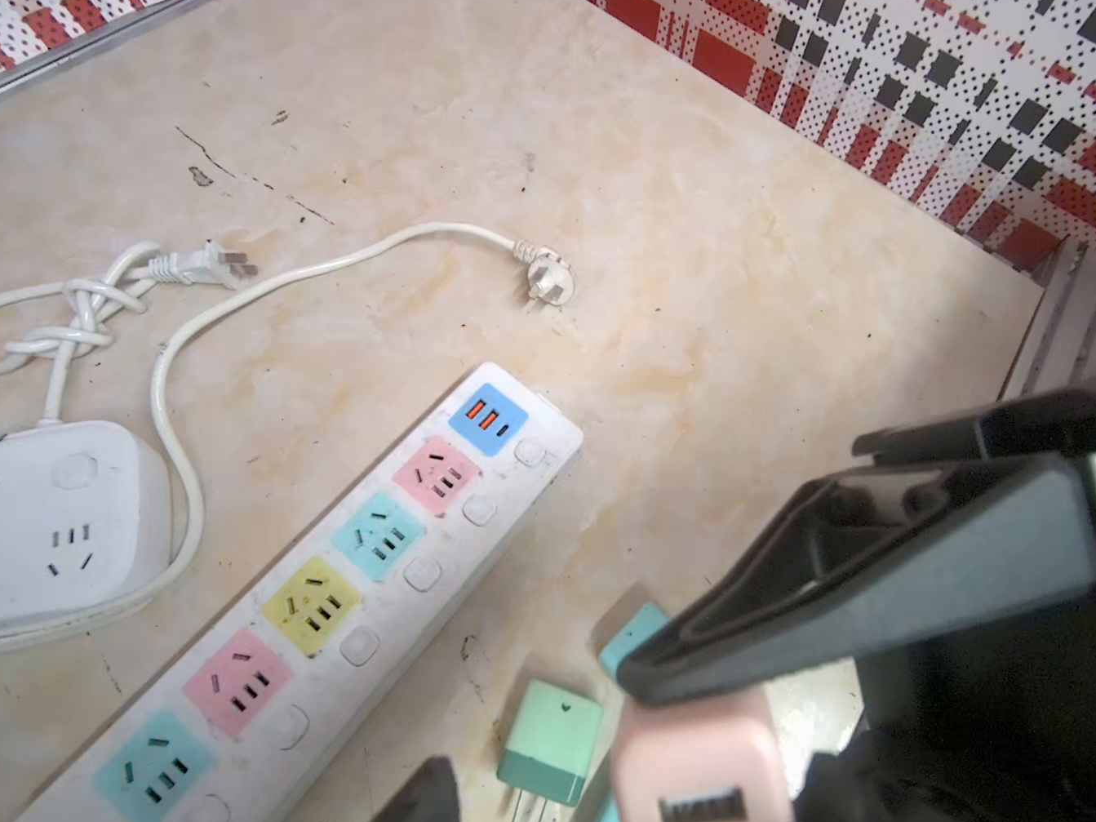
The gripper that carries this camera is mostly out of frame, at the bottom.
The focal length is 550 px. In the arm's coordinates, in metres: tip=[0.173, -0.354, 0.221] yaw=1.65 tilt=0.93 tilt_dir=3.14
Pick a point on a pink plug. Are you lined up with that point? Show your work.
Pink plug: pixel (707, 821)
Spot straight below the gripper: (624, 793)
Offset right in the picture ≈ 0.010 m
Offset up in the picture ≈ -0.004 m
Picture right, in the arm's axes = (cos(yaw), sin(yaw)) = (cos(1.65), sin(1.65)) = (-0.079, 0.997)
Picture up, in the arm's axes = (-sin(yaw), cos(yaw)) = (-0.997, -0.079)
Move = offset right × picture right + offset up × picture up = 0.010 × (-0.079, 0.997) + (-0.004) × (-0.997, -0.079) = (0.003, 0.010) m
Goal = tip + move = (0.173, -0.354) + (0.003, 0.010) = (0.176, -0.344) m
Distance to move = √(0.003² + 0.010²) = 0.010 m
Lined up (within 0.02 m)? 0.010 < 0.02, so yes
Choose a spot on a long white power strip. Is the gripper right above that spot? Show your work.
Long white power strip: pixel (308, 617)
Spot straight below the gripper: (624, 793)
Offset right in the picture ≈ -0.134 m
Offset up in the picture ≈ 0.065 m
Picture right, in the arm's axes = (cos(yaw), sin(yaw)) = (cos(1.65), sin(1.65)) = (-0.079, 0.997)
Picture up, in the arm's axes = (-sin(yaw), cos(yaw)) = (-0.997, -0.079)
Move = offset right × picture right + offset up × picture up = -0.134 × (-0.079, 0.997) + 0.065 × (-0.997, -0.079) = (-0.054, -0.139) m
Goal = tip + move = (0.173, -0.354) + (-0.054, -0.139) = (0.119, -0.493) m
Distance to move = √((-0.054)² + (-0.139)²) = 0.149 m
Lined up (within 0.02 m)? 0.149 ≥ 0.02, so no
